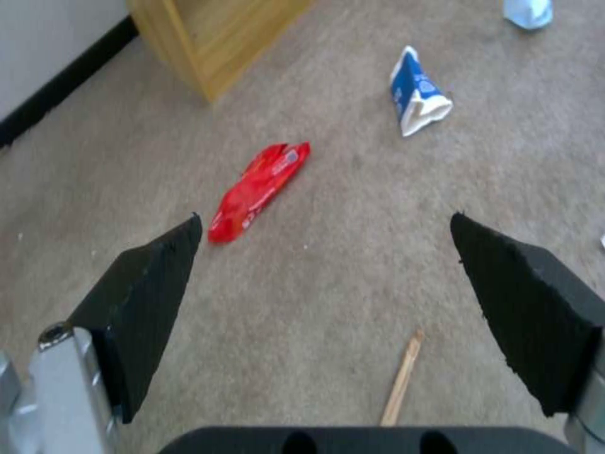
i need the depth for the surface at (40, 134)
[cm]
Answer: approx. 84.6 cm
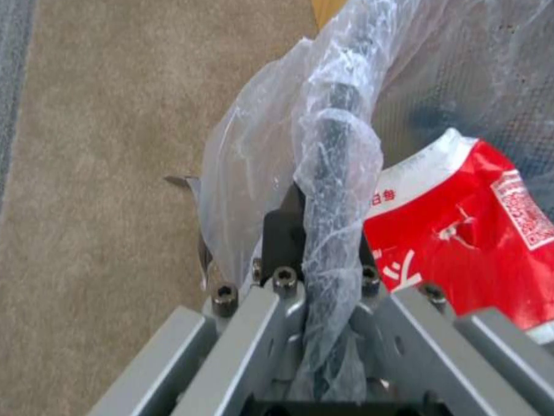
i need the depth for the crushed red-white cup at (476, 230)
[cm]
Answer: approx. 16.9 cm
